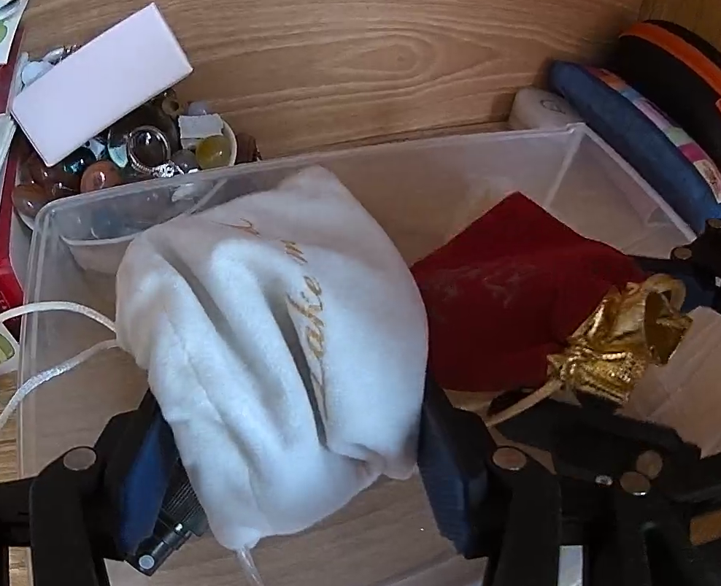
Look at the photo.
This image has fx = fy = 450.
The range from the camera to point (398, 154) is 17 centimetres.
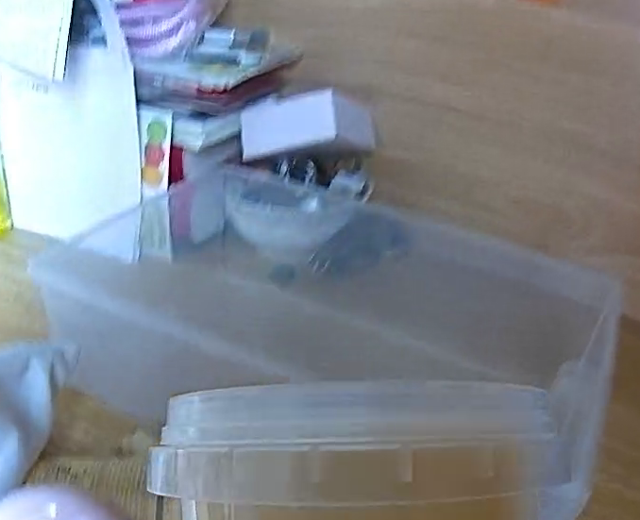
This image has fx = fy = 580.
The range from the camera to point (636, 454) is 27 centimetres.
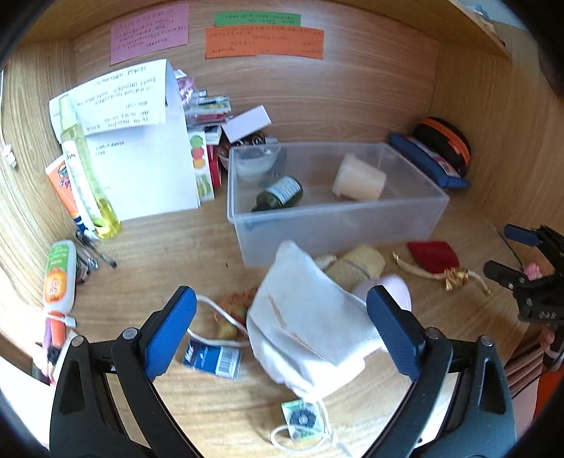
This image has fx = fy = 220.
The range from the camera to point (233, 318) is 17 centimetres.
